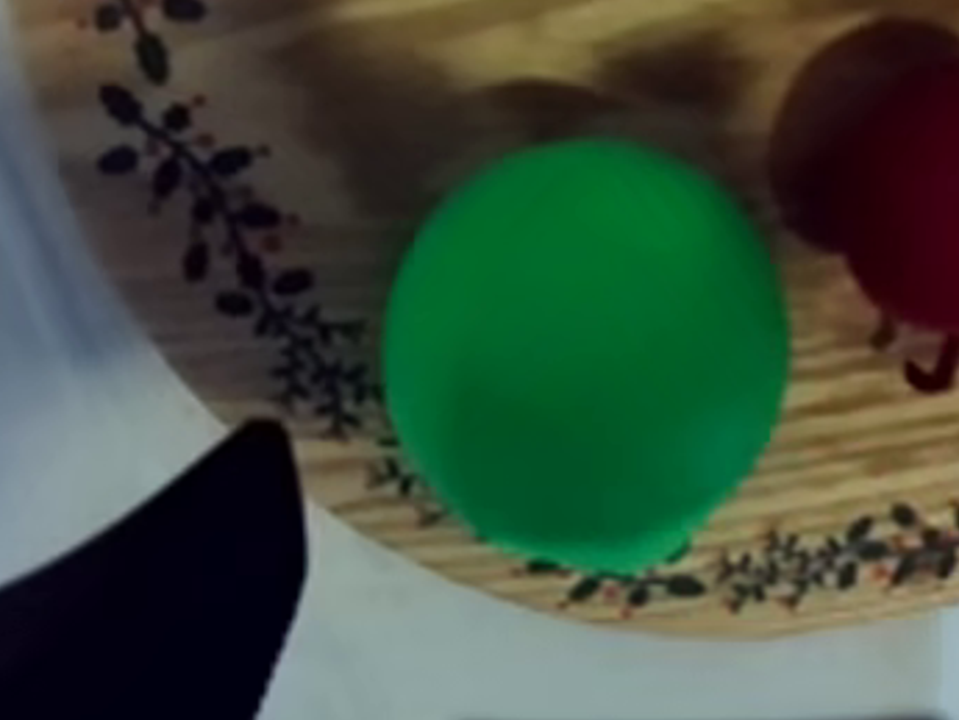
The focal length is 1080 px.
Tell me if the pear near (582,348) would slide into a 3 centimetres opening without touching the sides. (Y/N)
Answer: N.
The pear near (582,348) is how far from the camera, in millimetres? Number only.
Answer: 157
